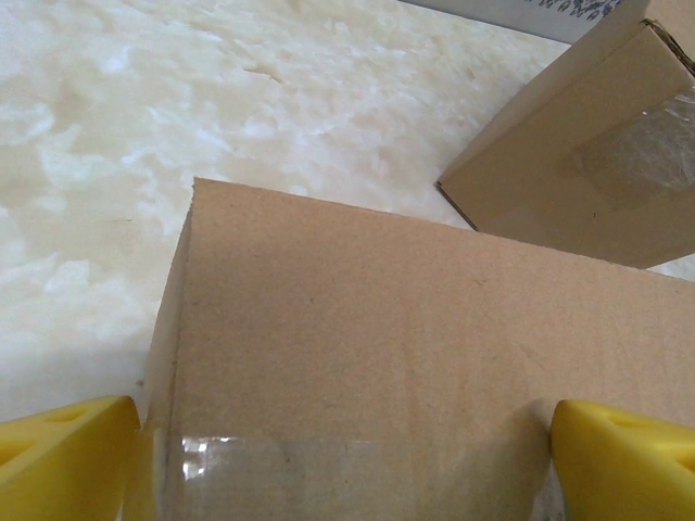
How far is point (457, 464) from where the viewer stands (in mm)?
81

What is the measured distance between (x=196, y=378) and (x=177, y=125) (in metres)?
0.233

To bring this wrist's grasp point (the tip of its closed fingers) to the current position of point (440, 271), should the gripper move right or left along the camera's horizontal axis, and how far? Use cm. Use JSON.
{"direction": "right", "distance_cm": 2.1}

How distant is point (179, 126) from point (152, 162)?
0.032 meters

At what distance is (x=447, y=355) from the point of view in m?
0.088

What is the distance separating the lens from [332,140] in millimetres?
313

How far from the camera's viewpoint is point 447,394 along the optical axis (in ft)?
0.277

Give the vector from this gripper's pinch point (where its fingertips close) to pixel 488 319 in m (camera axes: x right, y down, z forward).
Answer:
(0.032, -0.022, 0.001)

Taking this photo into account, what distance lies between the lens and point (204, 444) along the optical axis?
66 millimetres

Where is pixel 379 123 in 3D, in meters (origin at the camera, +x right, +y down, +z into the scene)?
(0.031, -0.113, 0.342)

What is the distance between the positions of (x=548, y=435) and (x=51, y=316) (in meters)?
0.208

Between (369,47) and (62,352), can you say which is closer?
(62,352)

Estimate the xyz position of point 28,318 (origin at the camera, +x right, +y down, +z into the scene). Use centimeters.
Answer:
(-14.1, 2.5, 19.2)

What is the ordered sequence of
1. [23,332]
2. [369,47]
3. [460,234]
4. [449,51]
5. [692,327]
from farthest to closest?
[449,51], [369,47], [23,332], [692,327], [460,234]

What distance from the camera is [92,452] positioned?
78 mm

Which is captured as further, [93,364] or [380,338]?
[93,364]

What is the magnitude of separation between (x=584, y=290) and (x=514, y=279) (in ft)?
0.078

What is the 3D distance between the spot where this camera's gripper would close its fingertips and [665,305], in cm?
9.9

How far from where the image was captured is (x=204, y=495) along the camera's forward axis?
63 mm

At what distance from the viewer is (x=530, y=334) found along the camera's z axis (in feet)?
0.322

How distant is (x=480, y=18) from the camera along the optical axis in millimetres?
477

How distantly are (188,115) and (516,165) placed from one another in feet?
0.713

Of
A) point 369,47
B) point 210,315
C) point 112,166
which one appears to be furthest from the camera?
point 369,47

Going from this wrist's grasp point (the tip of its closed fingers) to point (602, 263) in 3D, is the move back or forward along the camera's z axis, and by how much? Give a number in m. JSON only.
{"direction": "forward", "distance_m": 0.023}

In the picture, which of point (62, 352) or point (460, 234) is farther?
point (62, 352)

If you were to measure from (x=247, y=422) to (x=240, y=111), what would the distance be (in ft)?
0.846

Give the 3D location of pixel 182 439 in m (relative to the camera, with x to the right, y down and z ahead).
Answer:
(-0.024, 0.027, 0.065)
